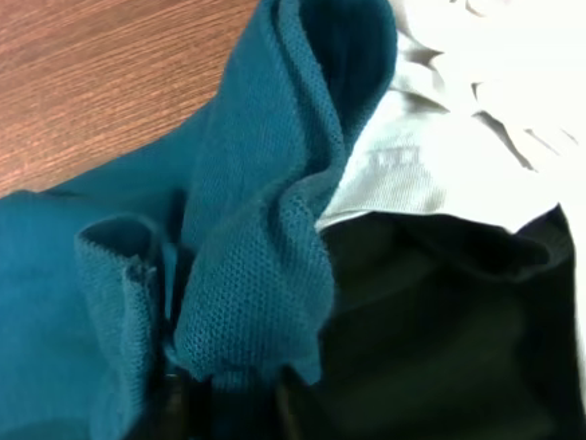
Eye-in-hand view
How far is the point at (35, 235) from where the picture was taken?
about 192mm
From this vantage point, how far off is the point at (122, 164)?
about 199mm
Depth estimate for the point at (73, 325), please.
about 185mm
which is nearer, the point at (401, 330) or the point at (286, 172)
the point at (286, 172)
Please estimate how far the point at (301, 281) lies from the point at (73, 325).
about 136mm
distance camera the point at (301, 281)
about 99mm
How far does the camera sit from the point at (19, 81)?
about 229mm
